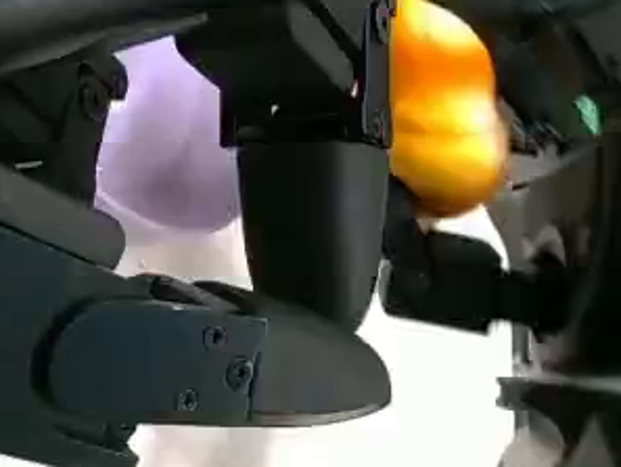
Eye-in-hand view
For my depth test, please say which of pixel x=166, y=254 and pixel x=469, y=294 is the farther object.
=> pixel x=166, y=254
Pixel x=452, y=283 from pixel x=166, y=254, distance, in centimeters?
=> 12.1
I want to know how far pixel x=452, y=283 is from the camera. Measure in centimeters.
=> 27.5
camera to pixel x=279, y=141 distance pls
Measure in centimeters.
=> 14.9
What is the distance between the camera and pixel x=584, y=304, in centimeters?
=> 22.7
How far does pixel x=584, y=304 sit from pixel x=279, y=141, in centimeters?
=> 11.7
